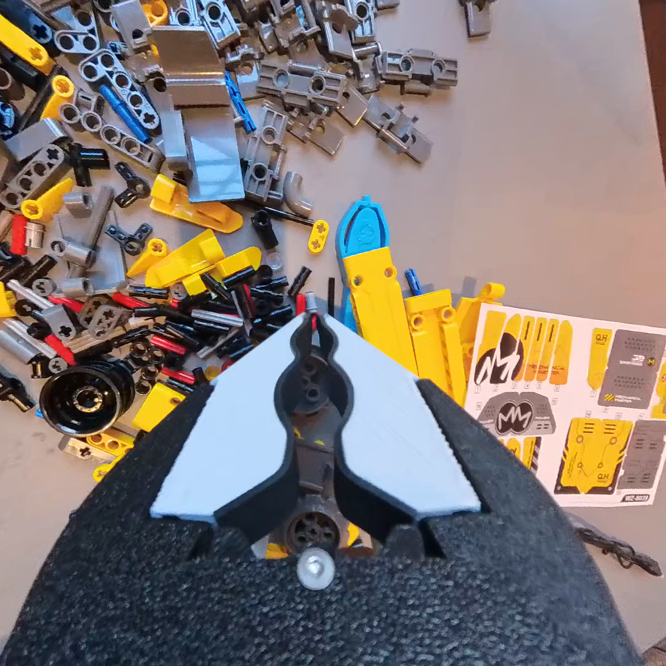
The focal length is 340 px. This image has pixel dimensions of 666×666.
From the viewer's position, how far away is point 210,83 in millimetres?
135

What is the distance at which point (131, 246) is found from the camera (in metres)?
0.149

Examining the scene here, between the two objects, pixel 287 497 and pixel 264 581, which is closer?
pixel 264 581

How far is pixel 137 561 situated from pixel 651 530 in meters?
0.360

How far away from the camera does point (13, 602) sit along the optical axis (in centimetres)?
15.3

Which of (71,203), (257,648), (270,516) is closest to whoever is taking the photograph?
(257,648)

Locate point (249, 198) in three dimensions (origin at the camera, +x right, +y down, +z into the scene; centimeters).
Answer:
(-3.9, -6.1, 15.8)

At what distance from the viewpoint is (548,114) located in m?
0.195

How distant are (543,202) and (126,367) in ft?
0.778

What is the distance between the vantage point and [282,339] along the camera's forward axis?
0.376 ft

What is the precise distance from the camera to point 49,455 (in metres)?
0.151

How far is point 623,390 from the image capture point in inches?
9.15

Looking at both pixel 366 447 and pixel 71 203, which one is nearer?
pixel 366 447

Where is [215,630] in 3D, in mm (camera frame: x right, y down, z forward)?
(-16, 40, 42)

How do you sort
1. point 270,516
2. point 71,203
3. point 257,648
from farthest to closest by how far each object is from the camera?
1. point 71,203
2. point 270,516
3. point 257,648

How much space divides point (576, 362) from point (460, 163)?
0.468ft

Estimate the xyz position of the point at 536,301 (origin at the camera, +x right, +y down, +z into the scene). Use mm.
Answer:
(120, -18, 209)

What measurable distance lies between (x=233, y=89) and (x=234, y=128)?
1.8 centimetres

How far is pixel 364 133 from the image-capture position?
0.563 ft

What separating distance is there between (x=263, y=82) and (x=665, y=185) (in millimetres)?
242

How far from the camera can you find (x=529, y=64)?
0.189 m

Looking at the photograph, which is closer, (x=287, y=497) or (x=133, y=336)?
(x=287, y=497)

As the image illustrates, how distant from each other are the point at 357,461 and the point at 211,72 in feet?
0.498
